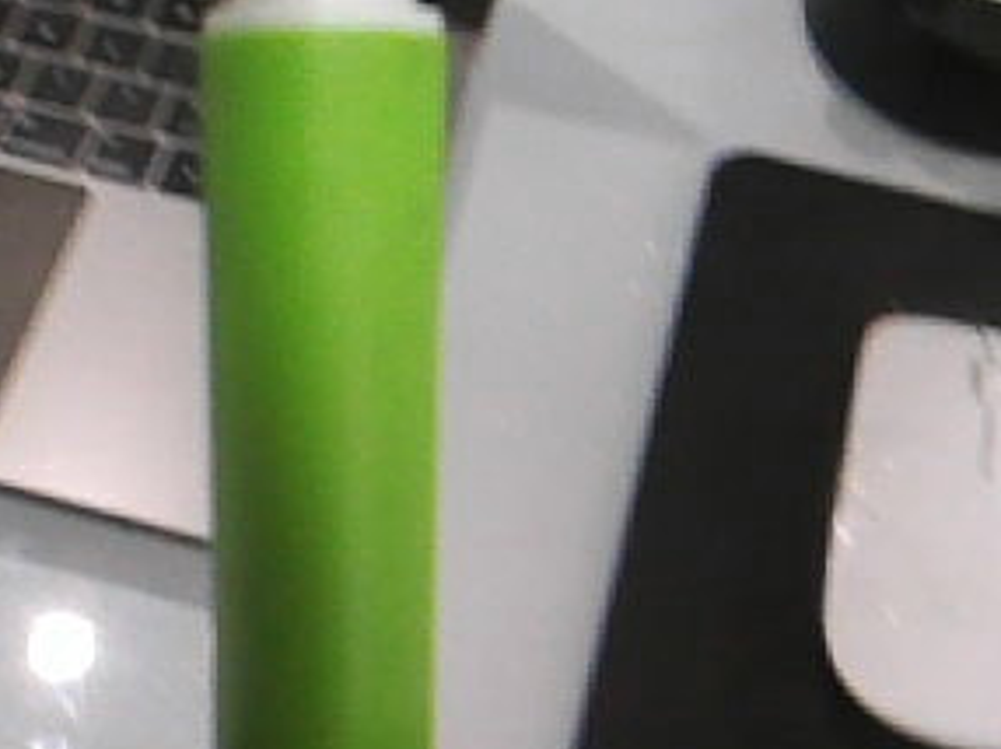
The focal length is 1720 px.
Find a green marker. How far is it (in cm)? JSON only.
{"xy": [323, 57], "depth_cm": 9.2}
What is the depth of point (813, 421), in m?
0.42
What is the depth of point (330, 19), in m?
0.09
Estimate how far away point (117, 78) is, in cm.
46.4
